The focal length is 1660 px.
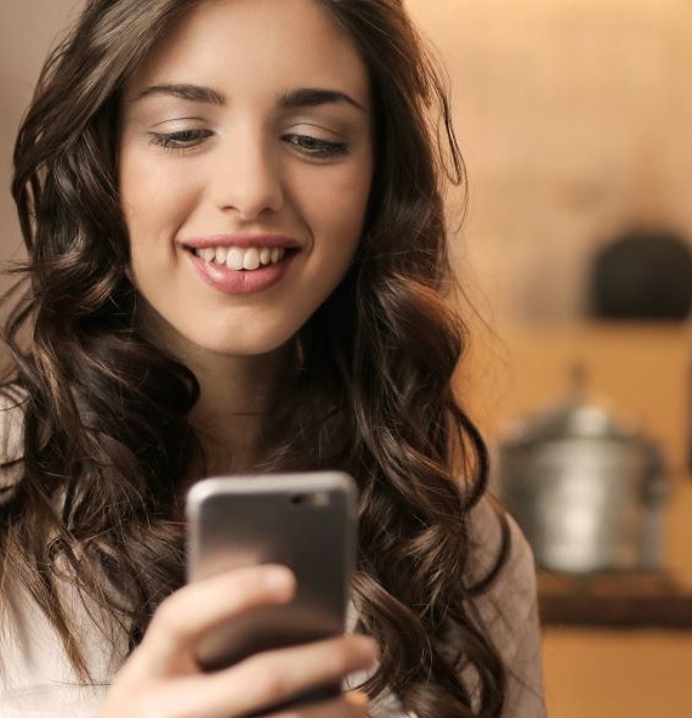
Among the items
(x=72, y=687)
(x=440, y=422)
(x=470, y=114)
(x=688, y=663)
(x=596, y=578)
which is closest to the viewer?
(x=72, y=687)

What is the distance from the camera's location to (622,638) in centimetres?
425

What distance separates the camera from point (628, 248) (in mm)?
4927

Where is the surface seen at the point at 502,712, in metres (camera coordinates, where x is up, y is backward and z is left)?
(-0.29, -1.40, -0.13)

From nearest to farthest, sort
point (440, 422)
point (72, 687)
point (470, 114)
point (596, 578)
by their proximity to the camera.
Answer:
point (72, 687) < point (440, 422) < point (596, 578) < point (470, 114)

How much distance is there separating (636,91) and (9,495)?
4.24 meters

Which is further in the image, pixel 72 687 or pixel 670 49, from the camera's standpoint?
pixel 670 49

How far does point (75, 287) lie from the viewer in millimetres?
1302

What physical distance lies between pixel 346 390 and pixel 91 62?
1.21 ft

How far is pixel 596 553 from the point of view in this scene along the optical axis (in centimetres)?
277

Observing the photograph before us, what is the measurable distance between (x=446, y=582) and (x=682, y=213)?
13.3 ft

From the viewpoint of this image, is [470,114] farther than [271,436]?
Yes

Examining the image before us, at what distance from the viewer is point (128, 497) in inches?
50.6

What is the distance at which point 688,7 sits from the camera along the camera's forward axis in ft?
17.0

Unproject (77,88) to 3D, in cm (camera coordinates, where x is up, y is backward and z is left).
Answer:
(21, -125, 20)

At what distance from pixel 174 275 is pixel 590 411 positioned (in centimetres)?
182

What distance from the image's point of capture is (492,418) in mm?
1789

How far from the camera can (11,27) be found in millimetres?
2817

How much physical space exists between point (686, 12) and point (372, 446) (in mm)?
4093

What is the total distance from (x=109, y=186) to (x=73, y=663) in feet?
1.17

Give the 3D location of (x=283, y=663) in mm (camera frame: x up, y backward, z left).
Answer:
(-138, -756, 28)

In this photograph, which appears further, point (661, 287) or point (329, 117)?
point (661, 287)

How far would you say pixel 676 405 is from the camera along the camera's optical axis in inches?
188
